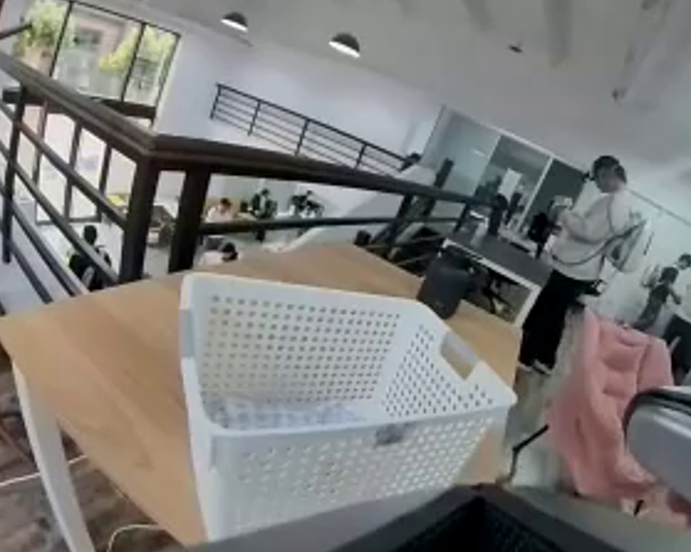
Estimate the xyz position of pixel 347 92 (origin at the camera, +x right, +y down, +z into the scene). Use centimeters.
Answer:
(-8.5, -328.8, 660.8)

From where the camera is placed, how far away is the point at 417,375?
1.847 ft

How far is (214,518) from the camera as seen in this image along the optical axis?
331mm

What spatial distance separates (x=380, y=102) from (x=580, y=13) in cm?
375.9

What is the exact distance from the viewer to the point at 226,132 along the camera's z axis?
749.5 cm

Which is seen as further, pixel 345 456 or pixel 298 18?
pixel 298 18

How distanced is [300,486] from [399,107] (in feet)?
22.575

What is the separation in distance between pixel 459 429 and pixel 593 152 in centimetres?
628.8

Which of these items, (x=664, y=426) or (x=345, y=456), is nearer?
(x=664, y=426)

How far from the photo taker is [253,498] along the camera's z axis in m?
0.310

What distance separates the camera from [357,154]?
6808 millimetres

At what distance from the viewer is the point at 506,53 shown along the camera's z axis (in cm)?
505.9

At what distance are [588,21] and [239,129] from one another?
6274 mm

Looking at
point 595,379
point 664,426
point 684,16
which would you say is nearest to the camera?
point 664,426

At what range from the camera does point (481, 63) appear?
5.309 meters

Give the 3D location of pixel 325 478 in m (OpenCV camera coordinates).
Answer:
(-0.027, 0.188, 0.331)

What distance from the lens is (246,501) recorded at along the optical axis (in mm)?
308

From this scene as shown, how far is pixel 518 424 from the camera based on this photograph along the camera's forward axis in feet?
6.477

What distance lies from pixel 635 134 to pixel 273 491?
662.7cm

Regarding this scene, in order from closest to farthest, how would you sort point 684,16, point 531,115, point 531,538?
point 531,538
point 684,16
point 531,115

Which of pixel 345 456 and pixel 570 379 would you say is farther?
pixel 570 379

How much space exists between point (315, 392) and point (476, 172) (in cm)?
626.1

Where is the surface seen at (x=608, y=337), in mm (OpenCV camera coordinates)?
(1244, 294, 1474)
